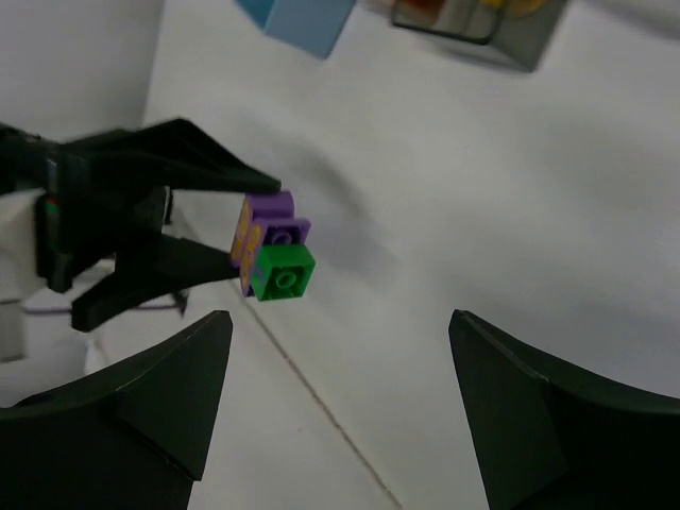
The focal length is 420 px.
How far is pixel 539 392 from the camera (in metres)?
0.083

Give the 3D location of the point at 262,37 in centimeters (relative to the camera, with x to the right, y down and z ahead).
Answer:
(-9.8, -25.6, 47.7)

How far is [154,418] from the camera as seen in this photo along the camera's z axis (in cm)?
8.9

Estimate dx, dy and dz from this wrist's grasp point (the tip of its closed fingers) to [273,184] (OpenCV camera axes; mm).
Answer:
(-46, -71, 126)

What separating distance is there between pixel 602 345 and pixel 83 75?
896 mm

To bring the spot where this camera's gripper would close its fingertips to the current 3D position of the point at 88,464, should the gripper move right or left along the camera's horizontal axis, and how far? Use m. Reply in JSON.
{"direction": "left", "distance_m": 0.039}

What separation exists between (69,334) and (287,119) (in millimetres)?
857

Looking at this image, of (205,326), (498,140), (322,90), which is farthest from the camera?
(322,90)

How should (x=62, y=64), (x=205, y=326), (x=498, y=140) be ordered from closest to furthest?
(x=205, y=326) → (x=498, y=140) → (x=62, y=64)

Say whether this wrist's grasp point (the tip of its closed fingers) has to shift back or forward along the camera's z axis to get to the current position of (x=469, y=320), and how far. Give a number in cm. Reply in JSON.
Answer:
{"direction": "back", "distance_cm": 1.9}

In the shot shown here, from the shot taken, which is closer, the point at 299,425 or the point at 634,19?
the point at 634,19

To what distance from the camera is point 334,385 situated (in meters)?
0.398

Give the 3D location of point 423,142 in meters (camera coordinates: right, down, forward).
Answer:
(0.058, -0.090, 0.321)

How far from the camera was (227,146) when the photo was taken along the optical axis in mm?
536

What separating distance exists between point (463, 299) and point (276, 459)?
29.9cm

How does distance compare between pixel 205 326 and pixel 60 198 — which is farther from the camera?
pixel 60 198

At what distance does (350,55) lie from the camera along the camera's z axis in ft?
1.237

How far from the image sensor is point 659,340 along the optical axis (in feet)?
0.710

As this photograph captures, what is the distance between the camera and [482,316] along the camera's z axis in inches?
11.35

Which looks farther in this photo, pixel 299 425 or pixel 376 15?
pixel 299 425

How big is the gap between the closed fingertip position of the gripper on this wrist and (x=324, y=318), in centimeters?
26.1

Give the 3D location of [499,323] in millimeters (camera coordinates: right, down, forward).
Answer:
(102, 42, 279)

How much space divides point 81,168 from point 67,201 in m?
0.024

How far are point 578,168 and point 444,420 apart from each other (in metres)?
0.196

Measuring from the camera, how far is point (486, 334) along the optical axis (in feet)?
0.380

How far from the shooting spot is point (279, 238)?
0.270 metres

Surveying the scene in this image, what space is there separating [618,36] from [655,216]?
0.102 m
